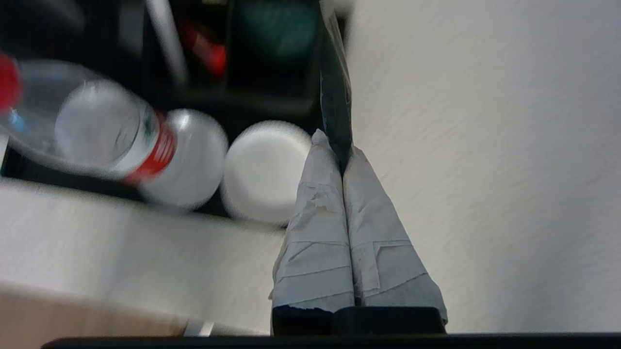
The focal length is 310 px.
how about point (364, 90), is it farther than 60 centimetres from the camera No.
Work out how far point (131, 256) is from the camera's viewpoint. Answer in cm. Roughly is fine. Don't use digits. Thirty-four centimetres.
Tell me the distance from the viewpoint to point (45, 325). Answer in cm. Roughly is fine. Don't use digits. Thirty-four centimetres.
Point (225, 228) — depth in cm? Roughly is fine. Don't use digits. Thirty-three centimetres.
How far away from the viewer does point (589, 311) sit in cm? Roughly is fine. Don't use digits. Thirty centimetres.
camera to point (245, 214) distance pls
Answer in cm. Roughly is fine. Don't use digits. Thirty-two centimetres.
From the camera, how far is point (95, 185) in cm? Roughly is fine. Don't use digits. Thirty-five centimetres.
